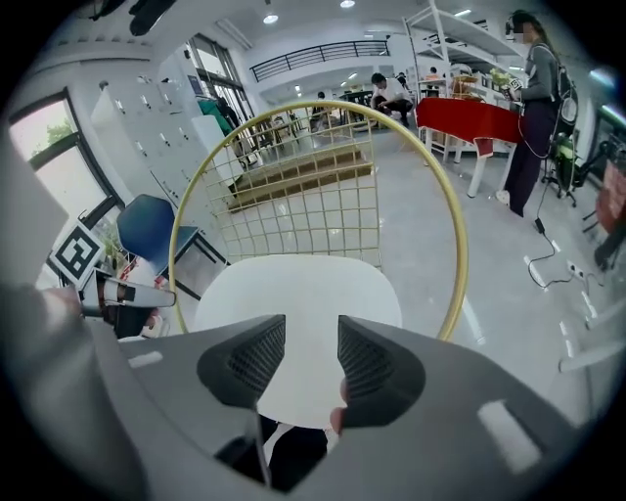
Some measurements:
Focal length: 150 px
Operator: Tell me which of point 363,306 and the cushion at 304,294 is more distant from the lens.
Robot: cushion at 304,294
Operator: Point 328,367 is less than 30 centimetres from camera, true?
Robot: Yes.
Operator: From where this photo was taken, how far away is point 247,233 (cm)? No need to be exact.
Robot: 133
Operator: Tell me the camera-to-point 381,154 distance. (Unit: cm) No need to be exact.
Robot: 180
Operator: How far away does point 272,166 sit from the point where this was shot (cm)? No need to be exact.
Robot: 200
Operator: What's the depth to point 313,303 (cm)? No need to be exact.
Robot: 23
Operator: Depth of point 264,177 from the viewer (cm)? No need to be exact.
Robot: 179
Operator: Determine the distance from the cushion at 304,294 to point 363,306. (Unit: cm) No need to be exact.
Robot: 10
